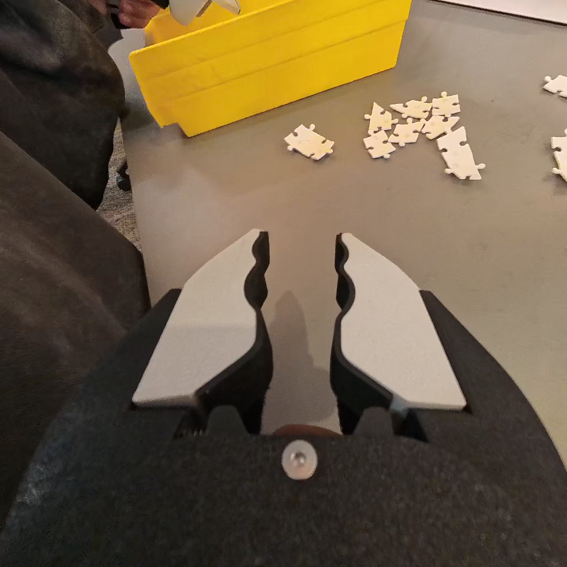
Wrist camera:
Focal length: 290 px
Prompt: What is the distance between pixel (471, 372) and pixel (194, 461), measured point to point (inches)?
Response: 2.4

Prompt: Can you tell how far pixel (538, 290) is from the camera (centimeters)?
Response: 20.1

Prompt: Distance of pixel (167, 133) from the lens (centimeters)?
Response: 35.5

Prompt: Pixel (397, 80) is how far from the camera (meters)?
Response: 0.310

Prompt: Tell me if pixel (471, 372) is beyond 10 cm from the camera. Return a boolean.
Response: false

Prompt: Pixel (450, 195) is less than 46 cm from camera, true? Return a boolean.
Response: true

